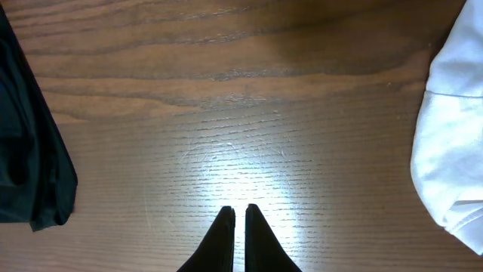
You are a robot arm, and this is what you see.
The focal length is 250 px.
fingertip-nearest of the black garment at pixel (38, 173), the white garment at pixel (447, 161): the white garment
